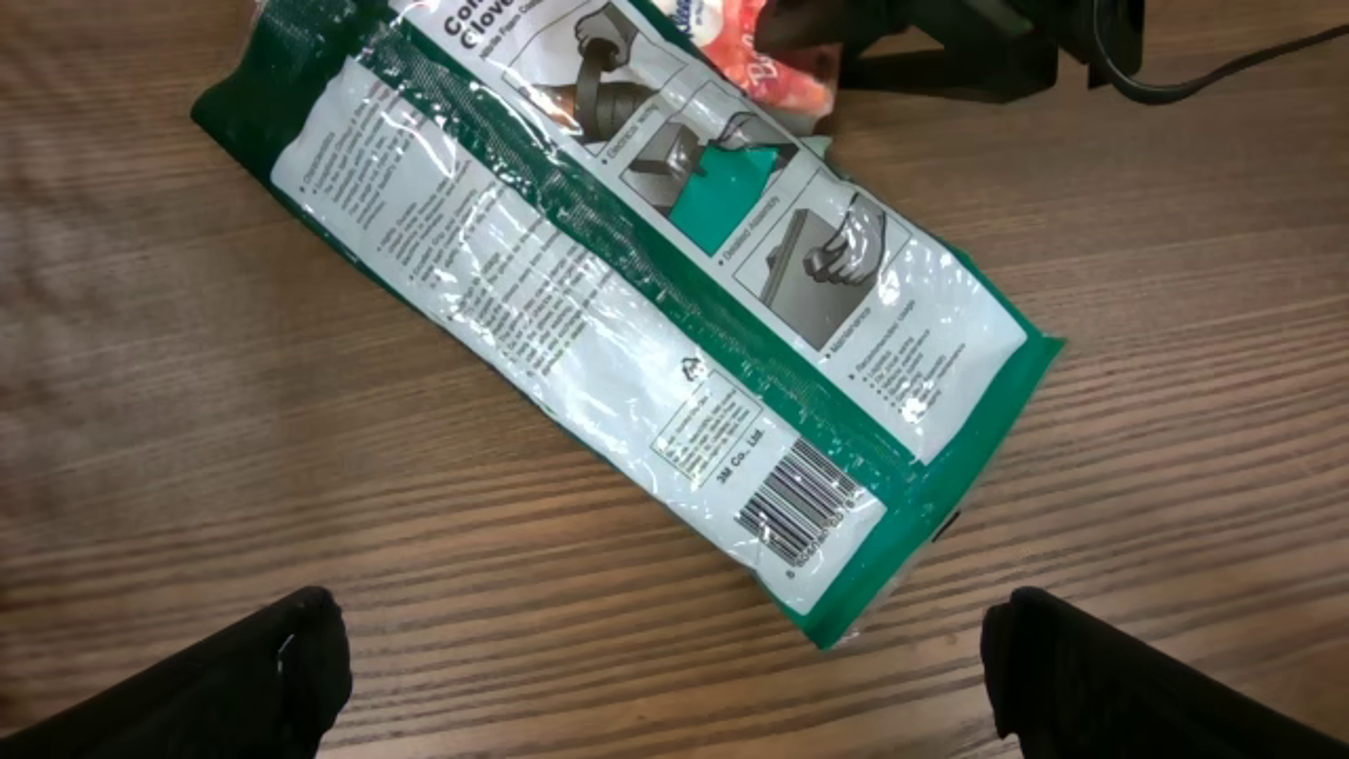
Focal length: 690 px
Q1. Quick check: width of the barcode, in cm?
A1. 3.5 cm.

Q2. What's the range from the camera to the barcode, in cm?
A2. 23.2 cm.

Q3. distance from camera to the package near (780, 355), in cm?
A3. 22.5 cm.

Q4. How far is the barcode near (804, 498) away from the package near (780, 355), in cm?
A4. 4.9 cm.

